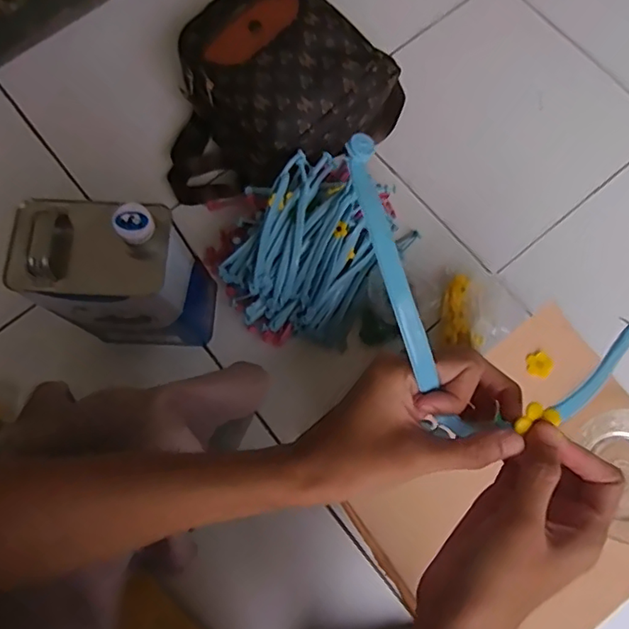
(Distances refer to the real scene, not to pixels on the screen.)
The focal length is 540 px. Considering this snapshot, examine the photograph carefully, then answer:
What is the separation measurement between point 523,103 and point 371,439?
32.34 inches

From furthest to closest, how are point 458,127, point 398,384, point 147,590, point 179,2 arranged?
point 179,2, point 458,127, point 147,590, point 398,384

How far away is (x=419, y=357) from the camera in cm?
26.1

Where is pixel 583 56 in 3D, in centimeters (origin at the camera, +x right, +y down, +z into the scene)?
(46.2, -44.3, 92.0)

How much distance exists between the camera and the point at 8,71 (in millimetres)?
910

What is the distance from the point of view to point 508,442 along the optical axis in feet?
0.846

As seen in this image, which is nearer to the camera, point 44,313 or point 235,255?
point 235,255

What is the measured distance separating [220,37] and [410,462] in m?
0.690

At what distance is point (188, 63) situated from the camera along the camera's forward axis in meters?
0.797

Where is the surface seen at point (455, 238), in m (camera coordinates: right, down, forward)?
(0.204, -0.110, 0.777)

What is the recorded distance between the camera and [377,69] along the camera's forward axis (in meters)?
0.742

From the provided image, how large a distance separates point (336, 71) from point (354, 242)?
0.764 feet

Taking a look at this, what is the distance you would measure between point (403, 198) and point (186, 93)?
366mm

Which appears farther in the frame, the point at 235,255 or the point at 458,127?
the point at 458,127

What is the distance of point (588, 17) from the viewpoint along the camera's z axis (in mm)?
963

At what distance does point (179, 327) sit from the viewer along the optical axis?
0.750 metres

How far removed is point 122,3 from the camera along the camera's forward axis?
953 millimetres

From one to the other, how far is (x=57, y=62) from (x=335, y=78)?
20.96 inches

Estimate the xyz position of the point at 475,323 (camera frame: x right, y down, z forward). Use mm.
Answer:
(215, 11, 717)

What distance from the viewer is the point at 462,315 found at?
75.8 centimetres

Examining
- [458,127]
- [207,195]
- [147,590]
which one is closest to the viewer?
[147,590]

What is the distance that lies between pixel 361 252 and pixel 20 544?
546mm

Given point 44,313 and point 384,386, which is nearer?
point 384,386
